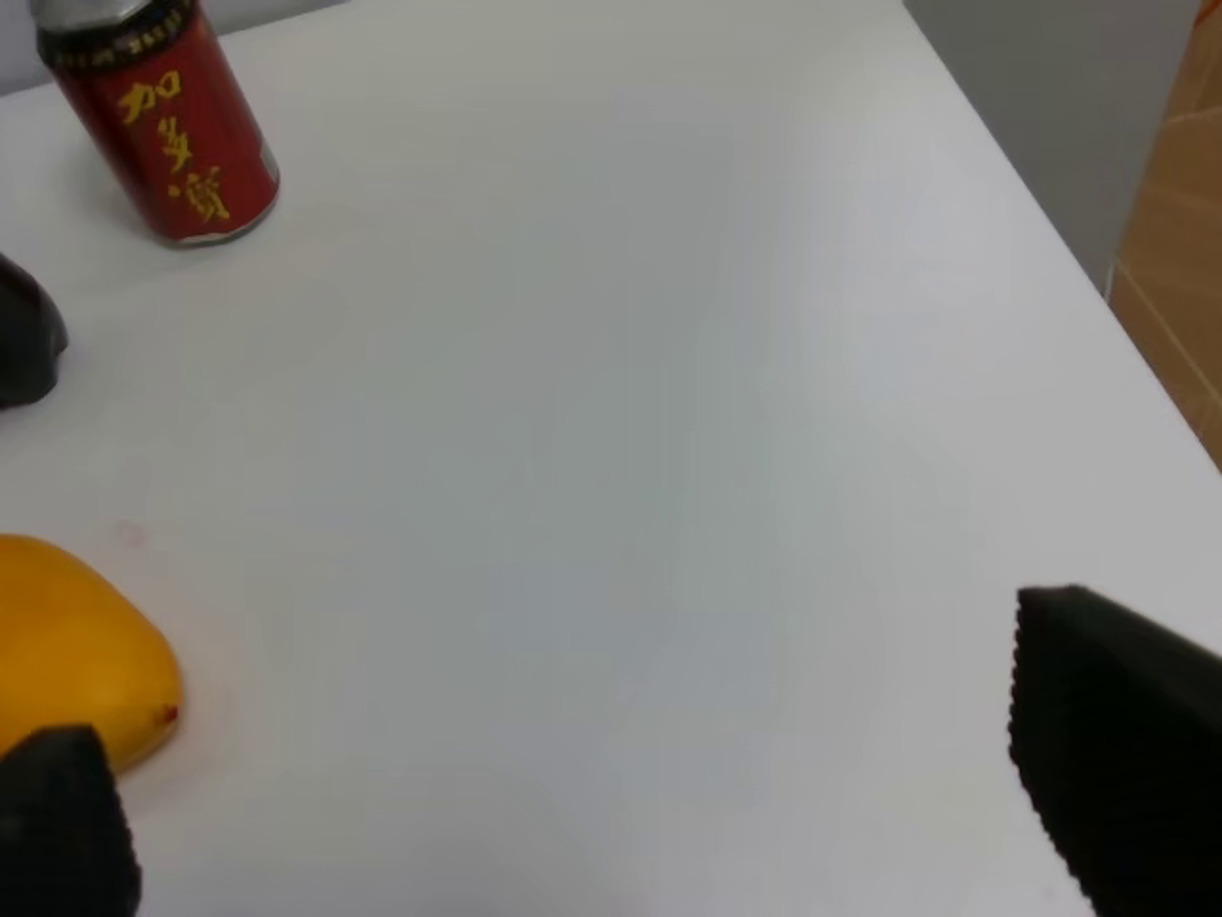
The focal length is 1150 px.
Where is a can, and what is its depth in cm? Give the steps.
Position in the image: (163, 119)
Edges: (92, 138), (232, 73)
Size in pixels = sqrt((232 - 92)^2 + (138 - 73)^2) = 154 px
Physical size ≈ 6.1 cm
Distance from the camera = focal length * physical size / size in pixels = 1150 * 6.1 / 154 = 45.6 cm
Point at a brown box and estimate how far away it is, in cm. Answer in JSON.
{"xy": [1175, 268], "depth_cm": 137.3}
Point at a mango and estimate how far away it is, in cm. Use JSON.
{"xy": [77, 669], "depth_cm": 33.6}
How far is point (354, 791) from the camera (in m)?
0.34
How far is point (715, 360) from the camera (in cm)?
42.7
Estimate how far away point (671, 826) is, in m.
0.32
